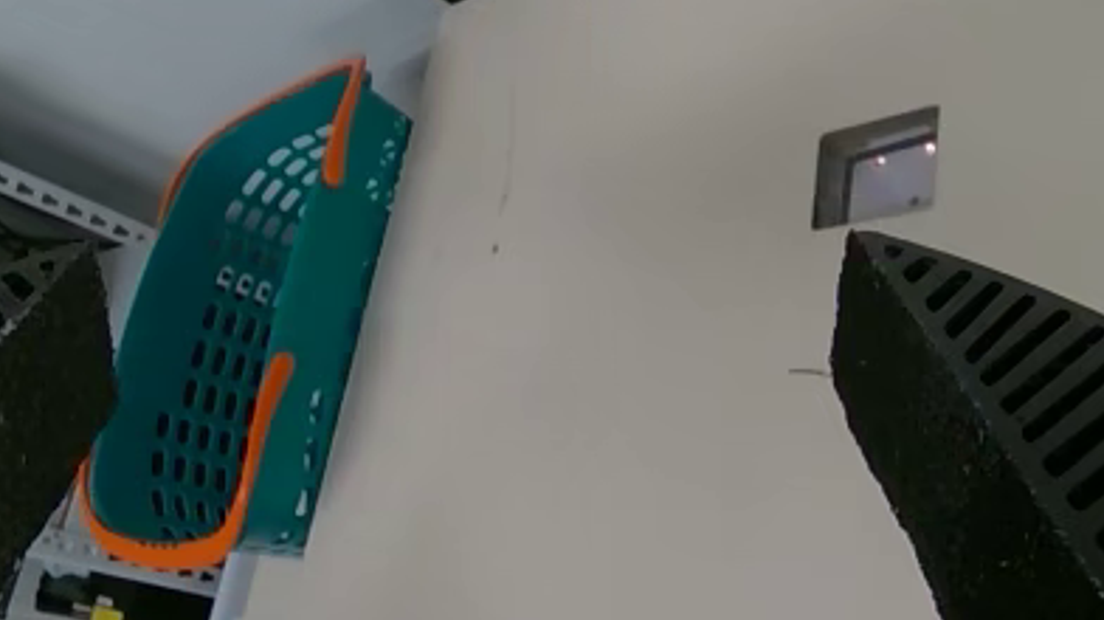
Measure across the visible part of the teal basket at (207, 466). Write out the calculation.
True span ≈ 38.5 cm
Edge pixels: (178, 570), (299, 86)
Apparent span = √((299 − 178)² + (570 − 86)²) = 499 px
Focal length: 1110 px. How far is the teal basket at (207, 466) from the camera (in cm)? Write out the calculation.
Distance = focal length × true span ÷ apparent span = 1110 × 38.5 ÷ 499 = 85.6 cm
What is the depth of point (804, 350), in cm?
49.5
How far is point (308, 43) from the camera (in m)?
1.038
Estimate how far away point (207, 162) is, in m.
0.956
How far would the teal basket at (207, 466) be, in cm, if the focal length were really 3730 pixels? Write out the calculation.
Distance = focal length × true span ÷ apparent span = 3730 × 38.5 ÷ 499 = 287.8 cm
